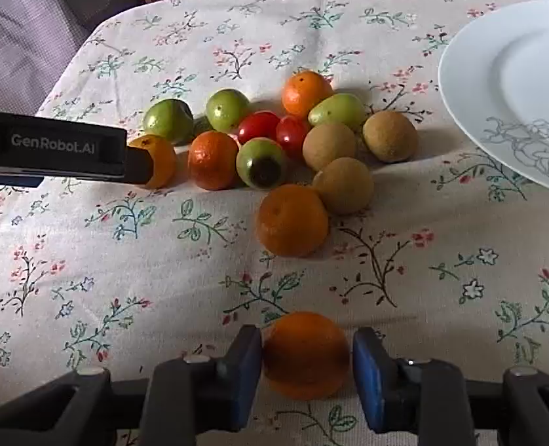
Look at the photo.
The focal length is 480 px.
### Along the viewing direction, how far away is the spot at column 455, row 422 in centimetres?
7.0 centimeters

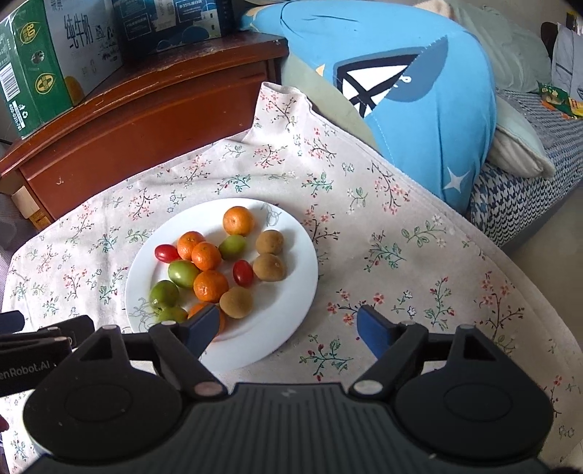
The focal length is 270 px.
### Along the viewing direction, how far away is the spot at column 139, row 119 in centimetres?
32.2 centimeters

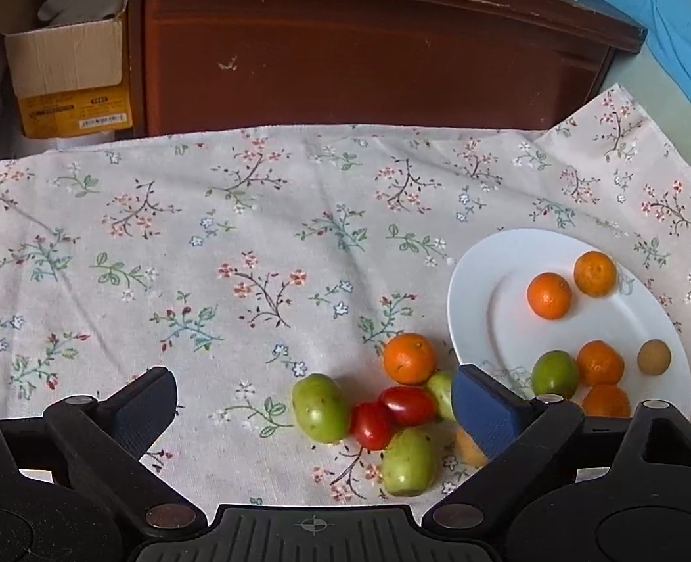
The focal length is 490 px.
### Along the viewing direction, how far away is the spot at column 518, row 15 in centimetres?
34.4 centimeters

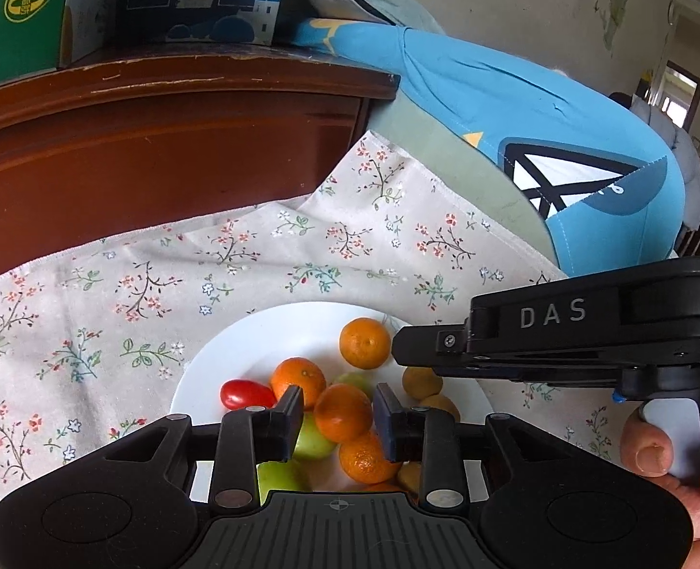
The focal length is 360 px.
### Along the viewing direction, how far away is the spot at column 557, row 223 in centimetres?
24.4 centimeters

